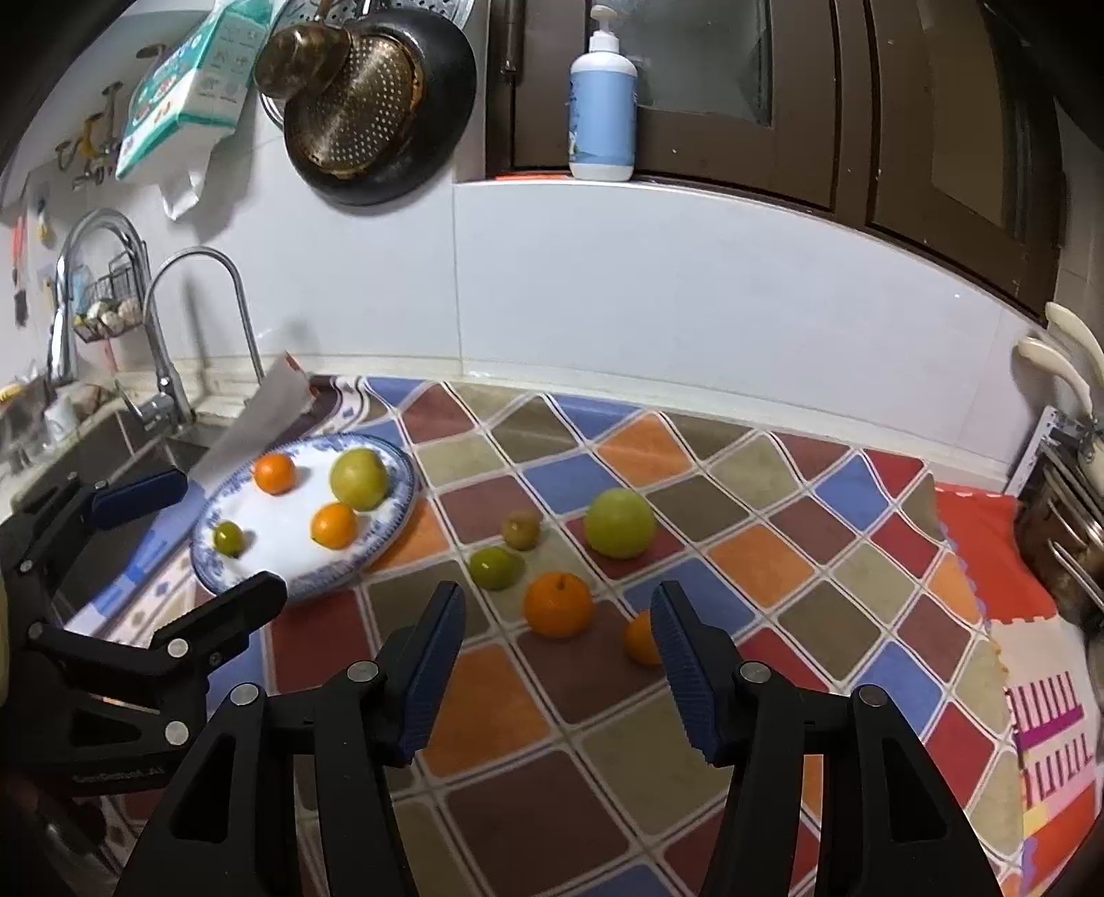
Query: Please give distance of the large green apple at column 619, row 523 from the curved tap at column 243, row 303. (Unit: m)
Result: 0.440m.
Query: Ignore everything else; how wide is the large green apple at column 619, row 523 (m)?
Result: 0.051m.
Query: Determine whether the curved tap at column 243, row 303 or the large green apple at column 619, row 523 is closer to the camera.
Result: The large green apple.
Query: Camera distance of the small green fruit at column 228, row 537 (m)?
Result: 0.264m.
